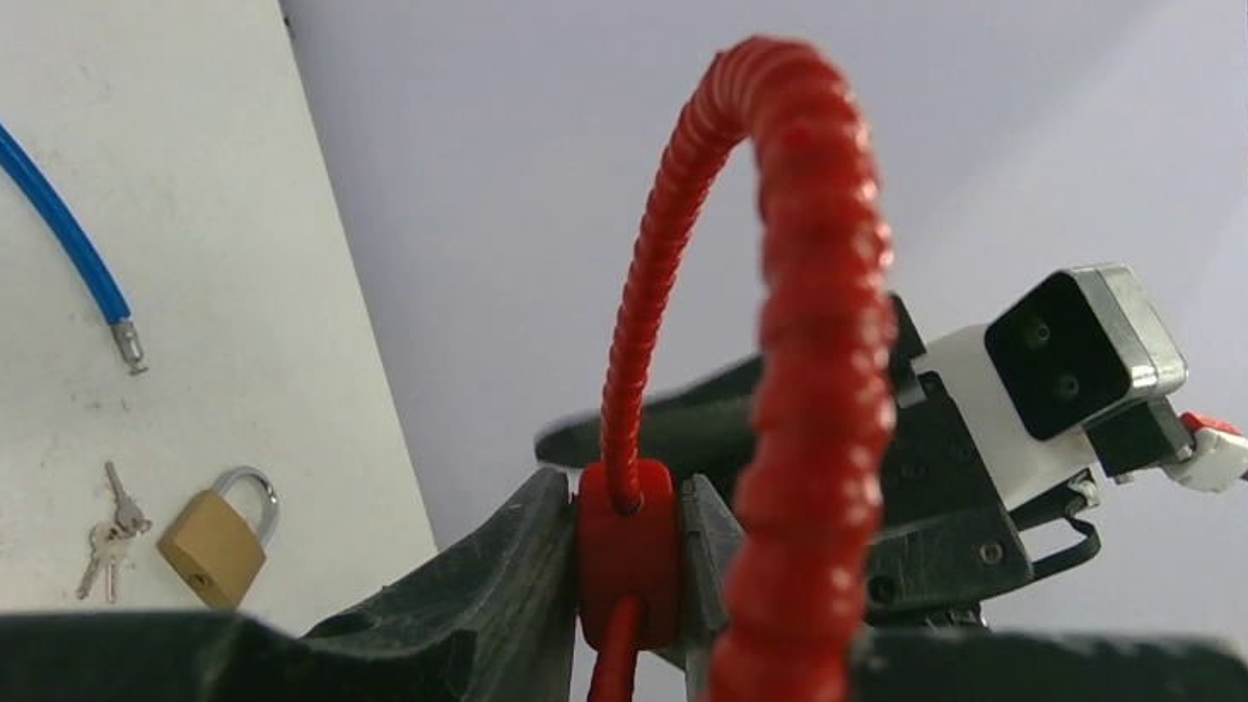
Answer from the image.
Query: From this photo, how wide is the brass padlock at (x=210, y=544), in centimetres? Answer in JSON.
Result: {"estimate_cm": 6.6}
